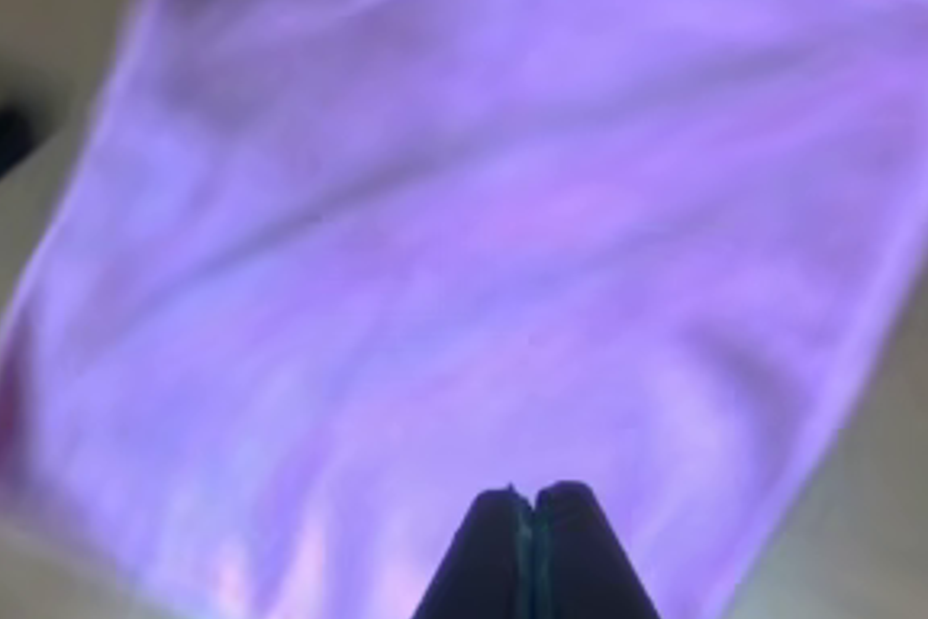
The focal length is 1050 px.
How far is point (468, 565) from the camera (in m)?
0.076
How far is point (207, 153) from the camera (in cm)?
38.7
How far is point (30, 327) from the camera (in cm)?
41.0
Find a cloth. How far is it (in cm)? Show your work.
Position in the image: (533, 153)
Opposite edges: (103, 101), (850, 412)
Span in pixels = √((850 − 103)² + (412 − 101)²) = 809 px
True span ≈ 29.0 cm
Distance from the camera = focal length × true span ÷ span in pixels = 1050 × 29.0 ÷ 809 = 37.6 cm
